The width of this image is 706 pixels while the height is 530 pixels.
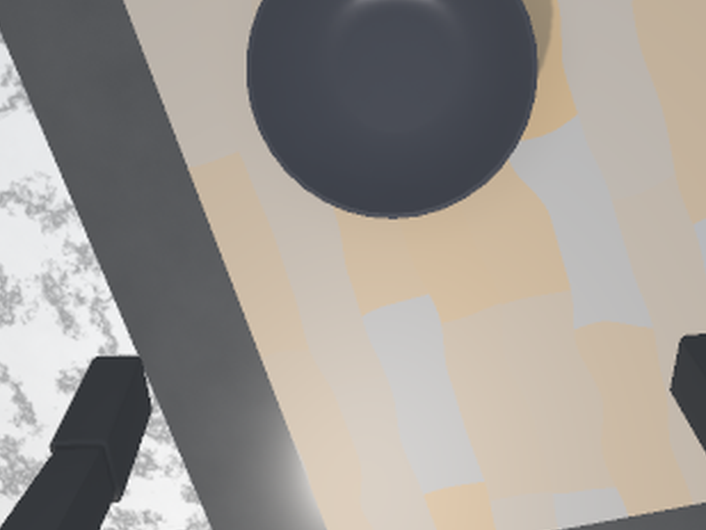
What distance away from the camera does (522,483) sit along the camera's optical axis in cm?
50.8

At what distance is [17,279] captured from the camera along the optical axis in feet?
4.04

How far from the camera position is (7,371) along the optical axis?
1.28m

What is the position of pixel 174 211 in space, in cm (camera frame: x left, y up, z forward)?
(11.8, 3.6, 49.7)

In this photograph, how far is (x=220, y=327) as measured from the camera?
1.692 feet

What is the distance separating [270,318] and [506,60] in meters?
0.23

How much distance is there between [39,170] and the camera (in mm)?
1170

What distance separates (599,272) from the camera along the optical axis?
0.46m

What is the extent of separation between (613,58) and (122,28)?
0.981ft

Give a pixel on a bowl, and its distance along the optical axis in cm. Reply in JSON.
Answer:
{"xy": [391, 67], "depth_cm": 44.2}

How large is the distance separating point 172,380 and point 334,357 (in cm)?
12.0

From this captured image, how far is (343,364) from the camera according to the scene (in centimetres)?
50.6

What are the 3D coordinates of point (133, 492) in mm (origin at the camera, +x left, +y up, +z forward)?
(376, -389, 1310)

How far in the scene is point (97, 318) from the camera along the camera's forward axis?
1226 mm
